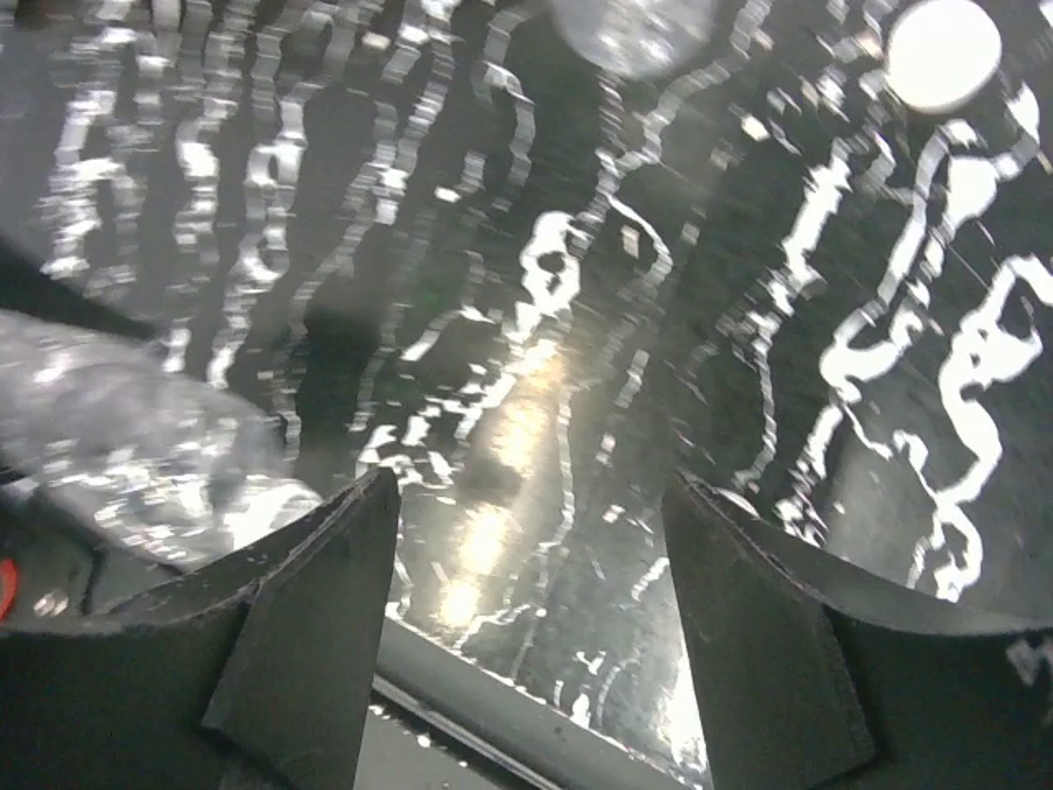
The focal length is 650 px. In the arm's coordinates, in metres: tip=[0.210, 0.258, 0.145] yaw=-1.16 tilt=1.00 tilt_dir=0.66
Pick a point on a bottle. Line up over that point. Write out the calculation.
Bottle: at (162, 461)
Spot straight below the gripper: (641, 472)
Offset right in the picture ≈ -0.143 m
Offset up in the picture ≈ 0.007 m
Picture right, in the arm's axes = (cos(yaw), sin(yaw)) = (cos(-1.16), sin(-1.16)) = (0.399, -0.917)
Picture up, in the arm's axes = (-sin(yaw), cos(yaw)) = (0.917, 0.399)
Move = offset right × picture right + offset up × picture up = -0.143 × (0.399, -0.917) + 0.007 × (0.917, 0.399) = (-0.051, 0.134) m
Goal = tip + move = (0.210, 0.258) + (-0.051, 0.134) = (0.159, 0.392) m
Length of the move = √((-0.051)² + 0.134²) = 0.143 m
Lined up already (within 0.02 m)? 0.143 ≥ 0.02, so no
